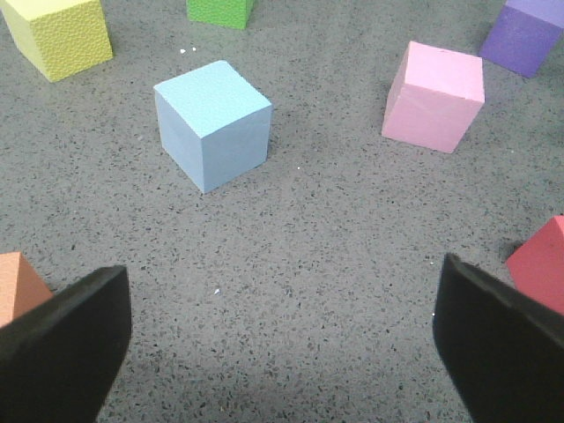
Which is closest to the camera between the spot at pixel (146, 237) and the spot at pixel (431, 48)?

spot at pixel (146, 237)

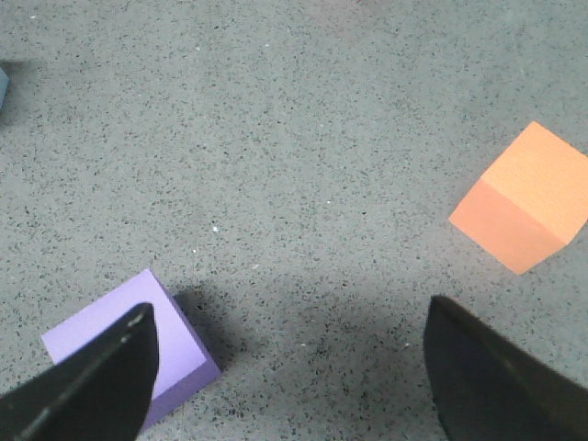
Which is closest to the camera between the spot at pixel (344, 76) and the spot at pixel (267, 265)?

spot at pixel (267, 265)

